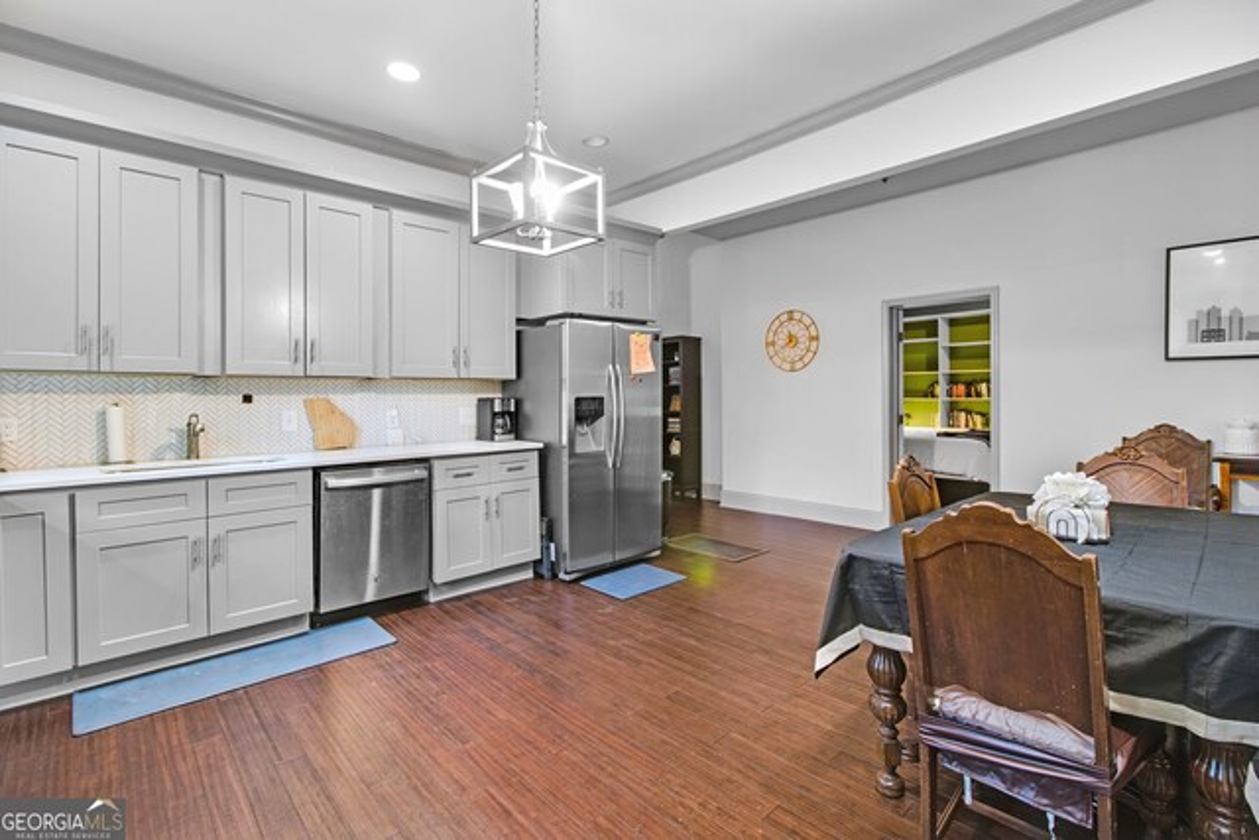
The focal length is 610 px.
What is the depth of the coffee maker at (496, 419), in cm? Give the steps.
Edge pixels: (496, 396), (496, 441)
Physical span ≈ 33.4 cm
Span in the image = 441 − 396 = 45 px
Distance = focal length × physical span / span in the image = 610 × 33.4 / 45 = 452.8 cm
